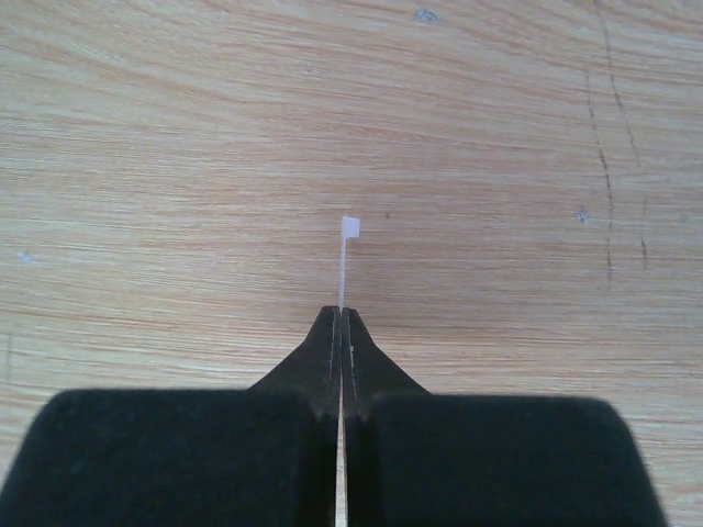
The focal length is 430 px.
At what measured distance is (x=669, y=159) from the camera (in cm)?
15.3

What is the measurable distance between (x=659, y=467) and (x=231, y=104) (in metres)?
0.210

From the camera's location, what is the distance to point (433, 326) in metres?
0.160

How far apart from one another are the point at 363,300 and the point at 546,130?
0.294 ft

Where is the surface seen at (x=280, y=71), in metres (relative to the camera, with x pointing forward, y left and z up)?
(0.153, 0.026, 0.069)

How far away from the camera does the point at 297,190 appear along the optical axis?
157 millimetres

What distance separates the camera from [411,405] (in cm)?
3.3

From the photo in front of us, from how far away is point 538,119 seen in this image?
0.153 m

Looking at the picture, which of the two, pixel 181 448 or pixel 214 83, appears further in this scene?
pixel 214 83

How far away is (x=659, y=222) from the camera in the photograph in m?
0.155

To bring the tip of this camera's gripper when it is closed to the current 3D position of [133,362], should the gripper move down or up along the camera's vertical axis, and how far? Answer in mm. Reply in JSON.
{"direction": "down", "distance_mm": 19}

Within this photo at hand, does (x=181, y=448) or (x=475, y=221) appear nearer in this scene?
(x=181, y=448)

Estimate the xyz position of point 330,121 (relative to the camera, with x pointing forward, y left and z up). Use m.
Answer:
(0.154, 0.009, 0.052)

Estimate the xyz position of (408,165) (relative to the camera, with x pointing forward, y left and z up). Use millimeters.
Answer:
(155, -19, 36)

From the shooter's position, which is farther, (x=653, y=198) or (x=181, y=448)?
(x=653, y=198)

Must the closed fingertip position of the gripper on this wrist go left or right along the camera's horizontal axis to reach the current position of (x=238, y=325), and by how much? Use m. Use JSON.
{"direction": "left", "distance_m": 0.037}

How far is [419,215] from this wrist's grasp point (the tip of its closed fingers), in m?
0.047

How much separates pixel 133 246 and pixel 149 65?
0.066m

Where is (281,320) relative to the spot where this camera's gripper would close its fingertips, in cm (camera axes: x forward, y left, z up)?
(1.2, 2.1, -0.2)

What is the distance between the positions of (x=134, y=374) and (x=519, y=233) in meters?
0.154

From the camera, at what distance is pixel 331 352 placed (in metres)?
0.100

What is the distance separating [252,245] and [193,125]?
4.8cm

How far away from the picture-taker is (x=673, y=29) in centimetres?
14.9

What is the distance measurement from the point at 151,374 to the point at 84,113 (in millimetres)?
100

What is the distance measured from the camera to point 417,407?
1.28 inches
